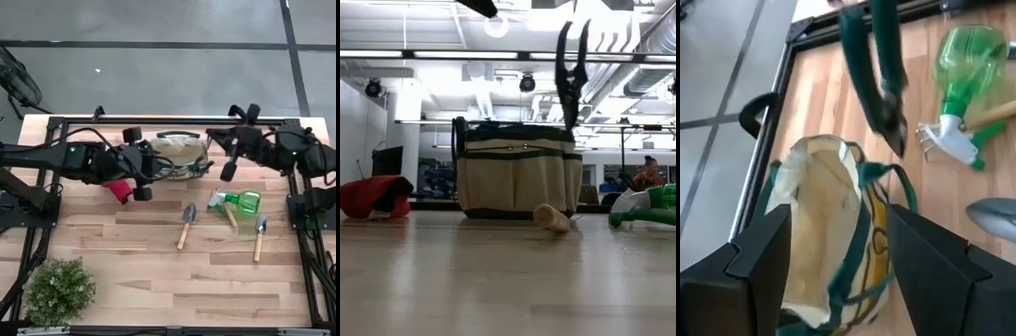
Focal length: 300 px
**How far should the fingers shift up or down, in the wrist frame, to be in line with the bag seen at column 822, row 224? Answer in a sentence.**
The vertical component of the bag seen at column 822, row 224's offset from the gripper axis, in the wrist image, is 97 mm down.

**For alignment with the bag seen at column 822, row 224, what lateral step should the arm take? Answer in a sentence.**
To be in line with the bag seen at column 822, row 224, the fingertips should slide 3 mm left.

